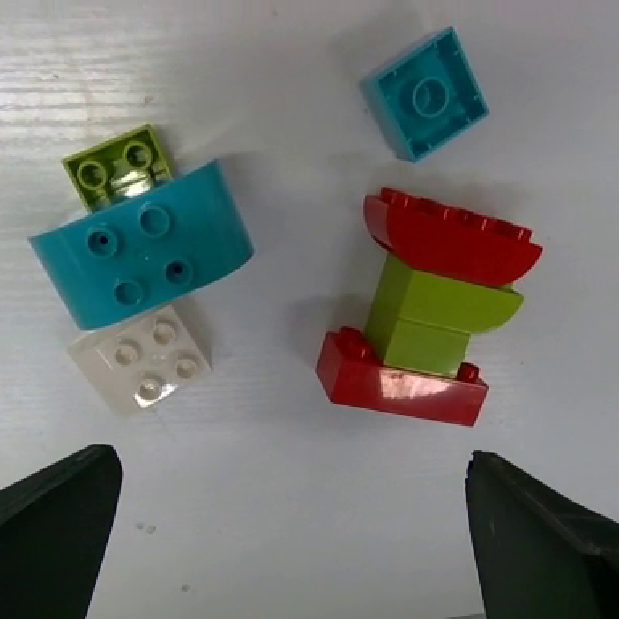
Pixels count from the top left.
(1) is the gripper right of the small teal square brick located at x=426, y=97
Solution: No.
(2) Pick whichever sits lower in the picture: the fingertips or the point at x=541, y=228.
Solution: The fingertips.
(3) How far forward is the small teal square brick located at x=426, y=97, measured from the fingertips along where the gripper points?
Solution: 13.4 cm.
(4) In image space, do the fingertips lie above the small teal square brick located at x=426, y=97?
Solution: No.
